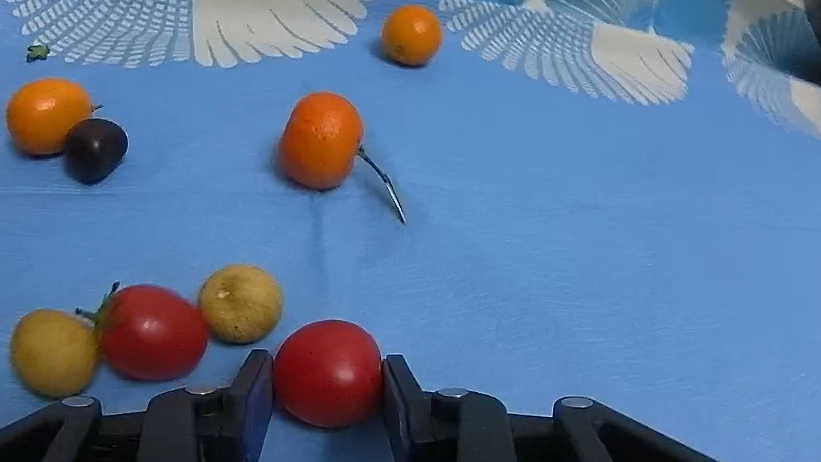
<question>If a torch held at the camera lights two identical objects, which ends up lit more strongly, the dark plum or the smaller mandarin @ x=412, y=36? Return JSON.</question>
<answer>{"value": "the dark plum"}</answer>
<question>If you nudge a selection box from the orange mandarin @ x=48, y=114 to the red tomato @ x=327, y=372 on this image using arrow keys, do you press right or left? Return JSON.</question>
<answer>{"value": "right"}</answer>
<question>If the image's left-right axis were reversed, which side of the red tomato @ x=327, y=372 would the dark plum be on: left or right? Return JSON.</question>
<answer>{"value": "right"}</answer>
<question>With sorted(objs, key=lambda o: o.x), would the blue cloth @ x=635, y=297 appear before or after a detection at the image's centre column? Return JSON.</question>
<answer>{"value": "after"}</answer>
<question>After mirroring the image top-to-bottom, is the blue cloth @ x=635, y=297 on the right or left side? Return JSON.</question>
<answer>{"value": "right"}</answer>
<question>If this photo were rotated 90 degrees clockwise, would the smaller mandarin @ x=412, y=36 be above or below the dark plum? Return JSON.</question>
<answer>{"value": "below"}</answer>
